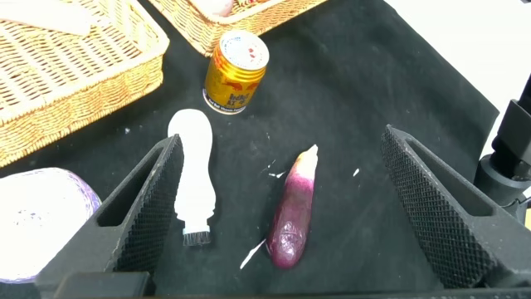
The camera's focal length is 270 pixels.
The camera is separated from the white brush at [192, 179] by 11 inches.
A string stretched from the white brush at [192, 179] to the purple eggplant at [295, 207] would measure 4 inches.
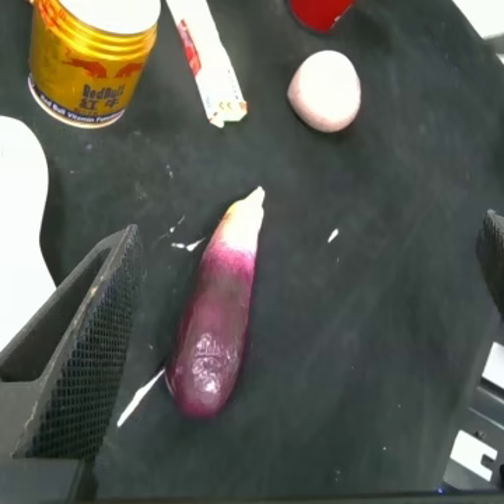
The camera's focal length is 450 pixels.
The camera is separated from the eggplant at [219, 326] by 10 inches.
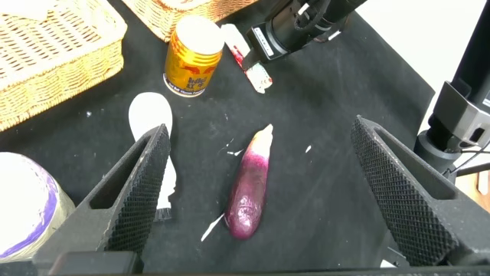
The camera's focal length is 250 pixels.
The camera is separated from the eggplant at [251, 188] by 11 inches.
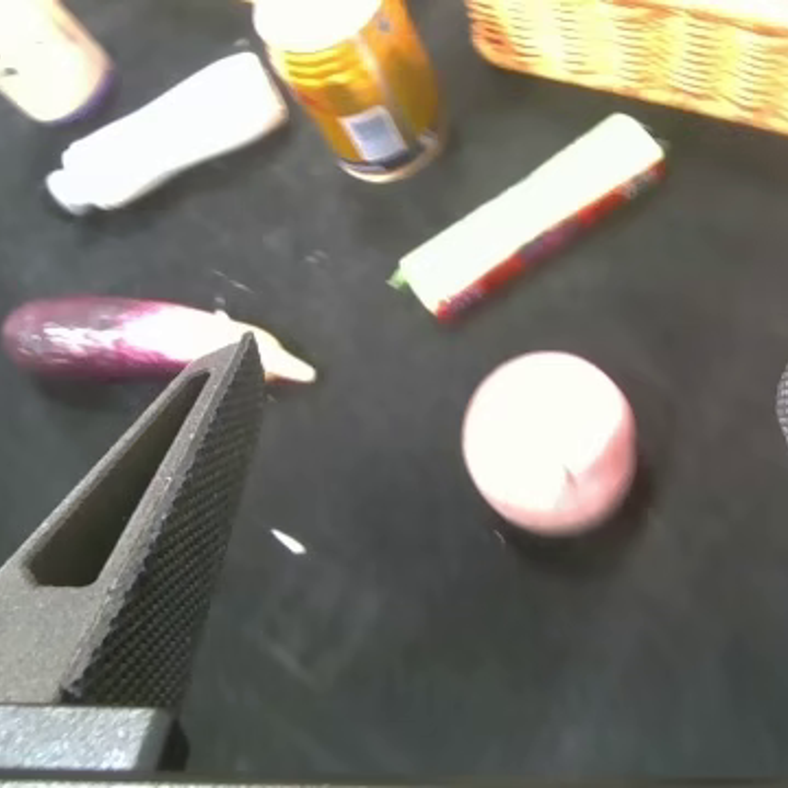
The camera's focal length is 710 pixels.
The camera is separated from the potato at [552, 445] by 10 inches.
